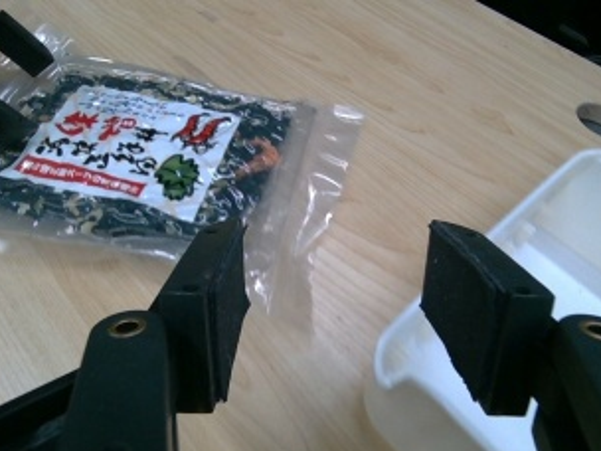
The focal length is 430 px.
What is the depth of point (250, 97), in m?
0.321
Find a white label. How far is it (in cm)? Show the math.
Position in the image: (131, 147)
Opposite edges: (40, 126), (215, 168)
Span in pixels = √((215 - 40)² + (168 - 126)²) = 180 px
Real span ≈ 11.4 cm
Depth = focal length × real span / span in pixels = 430 × 11.4 / 180 = 27.2 cm
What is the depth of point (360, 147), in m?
0.318
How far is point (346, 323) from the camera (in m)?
0.236
